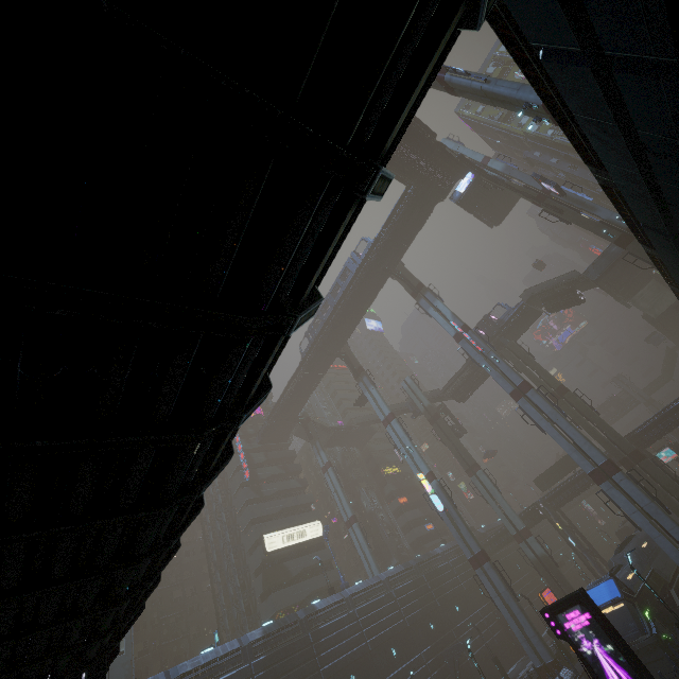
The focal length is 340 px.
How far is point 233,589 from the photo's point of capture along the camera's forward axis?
51500 mm

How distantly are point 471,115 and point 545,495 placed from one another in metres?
59.6

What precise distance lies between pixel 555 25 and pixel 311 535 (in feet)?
198

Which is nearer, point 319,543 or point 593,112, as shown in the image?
point 593,112

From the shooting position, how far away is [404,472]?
7281cm

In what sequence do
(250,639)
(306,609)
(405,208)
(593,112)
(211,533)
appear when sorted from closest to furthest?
(593,112)
(250,639)
(306,609)
(405,208)
(211,533)

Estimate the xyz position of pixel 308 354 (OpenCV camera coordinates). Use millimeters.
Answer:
(-4823, 2370, 52312)

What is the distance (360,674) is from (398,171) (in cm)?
5099

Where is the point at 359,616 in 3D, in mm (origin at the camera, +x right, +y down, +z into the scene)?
(2092, 29572, 36188)

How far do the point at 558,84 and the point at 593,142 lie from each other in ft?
5.04

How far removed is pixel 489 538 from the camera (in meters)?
51.4

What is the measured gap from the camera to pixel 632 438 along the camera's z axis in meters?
40.2

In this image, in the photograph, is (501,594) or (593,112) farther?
(501,594)

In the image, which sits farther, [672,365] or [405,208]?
[672,365]

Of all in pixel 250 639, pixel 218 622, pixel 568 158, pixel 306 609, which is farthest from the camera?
pixel 218 622

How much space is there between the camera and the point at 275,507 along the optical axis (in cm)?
5391

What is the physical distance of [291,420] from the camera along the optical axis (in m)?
59.5

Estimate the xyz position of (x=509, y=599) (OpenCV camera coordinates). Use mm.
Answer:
(16066, 24574, 32031)

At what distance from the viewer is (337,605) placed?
36500 millimetres

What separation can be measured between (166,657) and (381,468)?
154ft

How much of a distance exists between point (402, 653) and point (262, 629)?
51.0 ft

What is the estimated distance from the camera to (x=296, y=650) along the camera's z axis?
31.2 meters

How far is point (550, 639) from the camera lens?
41812 mm
